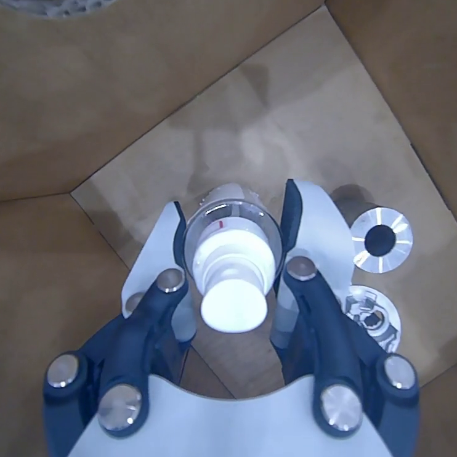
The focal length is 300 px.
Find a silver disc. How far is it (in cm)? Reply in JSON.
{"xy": [382, 241], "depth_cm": 16.8}
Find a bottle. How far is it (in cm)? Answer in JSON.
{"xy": [229, 234], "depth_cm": 9.1}
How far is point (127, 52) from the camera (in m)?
0.106
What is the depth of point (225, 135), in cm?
20.7
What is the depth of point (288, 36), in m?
0.199
